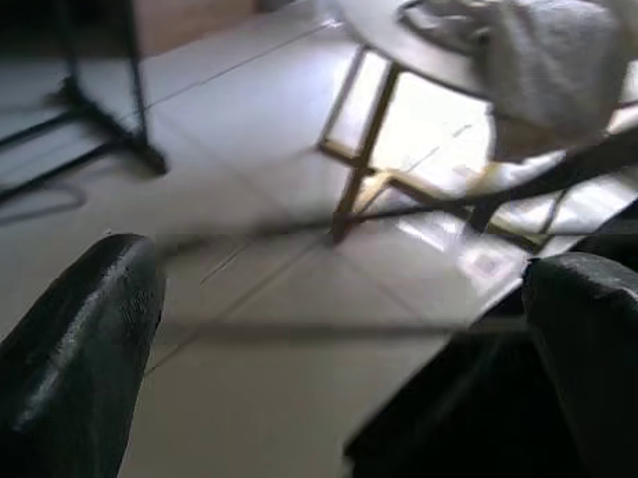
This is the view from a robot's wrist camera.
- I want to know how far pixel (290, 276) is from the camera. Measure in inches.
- 41.8 inches
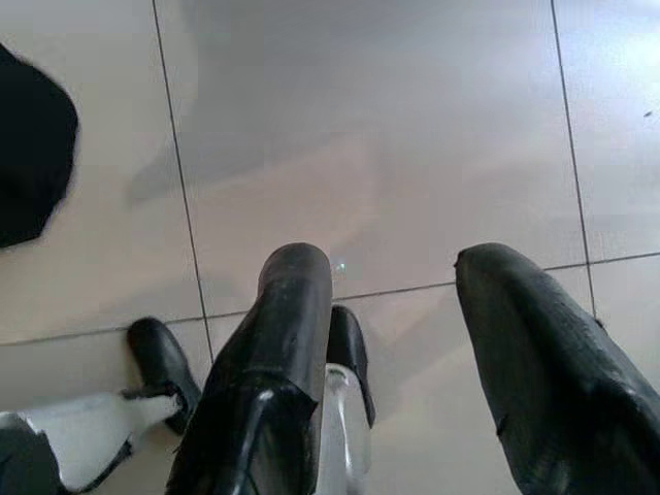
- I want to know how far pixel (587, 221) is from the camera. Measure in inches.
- 22.9 inches
